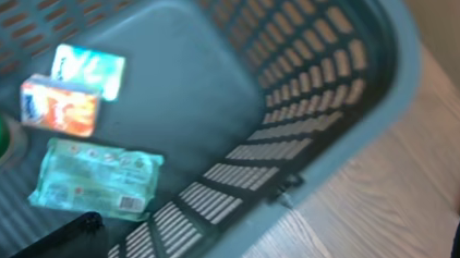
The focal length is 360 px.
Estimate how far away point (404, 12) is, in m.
0.27
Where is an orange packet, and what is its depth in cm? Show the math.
Position in the image: (58, 102)
Opposite edges: (21, 97), (96, 113)
Size in the image = sqrt((96 - 21)^2 + (113 - 97)^2) = 77 px
True size ≈ 8.0 cm
Distance = focal length * true size / size in the image = 360 * 8.0 / 77 = 37.4 cm
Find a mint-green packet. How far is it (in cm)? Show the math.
Position in the image: (97, 179)
Opposite edges: (40, 171), (154, 189)
Size in the image = sqrt((154 - 40)^2 + (189 - 171)^2) = 115 px
True size ≈ 12.3 cm
Distance = focal length * true size / size in the image = 360 * 12.3 / 115 = 38.5 cm
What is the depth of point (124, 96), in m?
0.45
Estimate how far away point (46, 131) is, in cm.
41.2
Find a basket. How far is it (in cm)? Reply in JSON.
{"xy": [247, 10], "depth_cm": 40.5}
